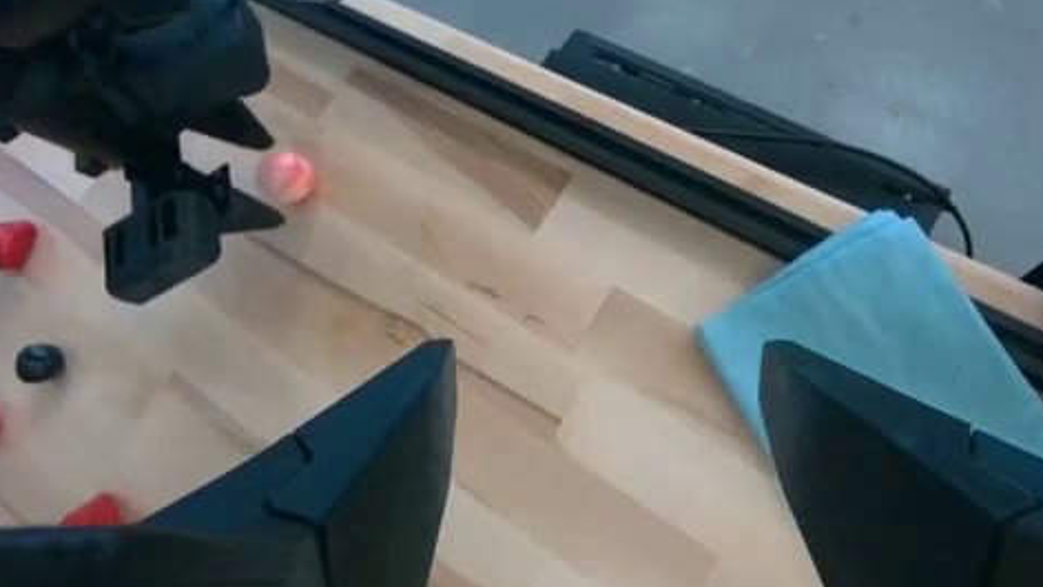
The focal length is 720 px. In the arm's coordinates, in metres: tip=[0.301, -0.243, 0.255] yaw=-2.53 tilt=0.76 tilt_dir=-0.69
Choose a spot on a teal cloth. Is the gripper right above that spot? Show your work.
Teal cloth: at (864, 302)
Spot straight below the gripper: (715, 476)
Error right in the image ≈ 0.075 m
Error up in the image ≈ 0.076 m
Image right, in the arm's axes = (cos(yaw), sin(yaw)) = (cos(-2.53), sin(-2.53)) = (-0.819, -0.574)
Image up, in the arm's axes = (-sin(yaw), cos(yaw)) = (0.574, -0.819)
Move = error right × image right + error up × image up = 0.075 × (-0.819, -0.574) + 0.076 × (0.574, -0.819) = (-0.018, -0.105) m
Goal = tip + move = (0.301, -0.243) + (-0.018, -0.105) = (0.283, -0.348) m
Distance to move = √((-0.018)² + (-0.105)²) = 0.107 m
Lined up (within 0.02 m)? 0.107 ≥ 0.02, so no
